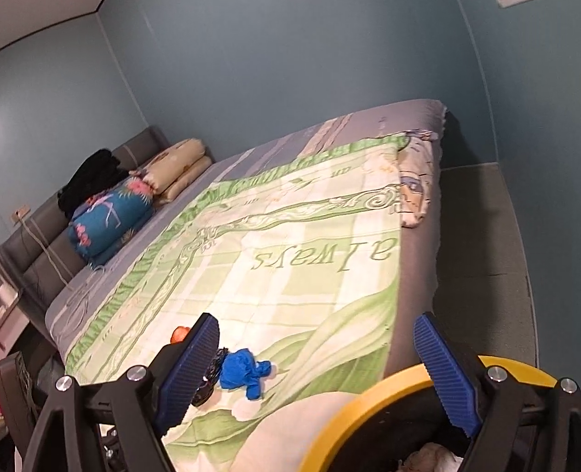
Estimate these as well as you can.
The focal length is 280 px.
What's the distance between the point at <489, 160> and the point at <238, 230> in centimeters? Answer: 146 centimetres
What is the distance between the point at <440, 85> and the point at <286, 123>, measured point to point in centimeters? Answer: 102 centimetres
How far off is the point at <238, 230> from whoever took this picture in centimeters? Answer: 84 centimetres
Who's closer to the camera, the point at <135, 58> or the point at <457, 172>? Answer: the point at <457, 172>
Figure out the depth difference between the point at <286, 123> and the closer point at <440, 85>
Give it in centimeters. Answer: 61 centimetres
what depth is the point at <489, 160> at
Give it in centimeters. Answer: 132 centimetres
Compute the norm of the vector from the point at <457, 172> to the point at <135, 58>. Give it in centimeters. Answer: 278 centimetres
